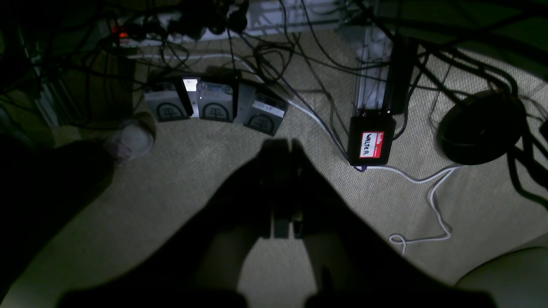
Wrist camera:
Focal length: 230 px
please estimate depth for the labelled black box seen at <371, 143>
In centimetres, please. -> Approximately 58.7 cm.
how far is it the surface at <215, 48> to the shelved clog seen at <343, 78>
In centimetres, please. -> I'd need a view that shows the shelved clog, and this one doesn't.
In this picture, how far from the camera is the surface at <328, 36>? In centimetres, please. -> Its depth is about 52.2 cm.
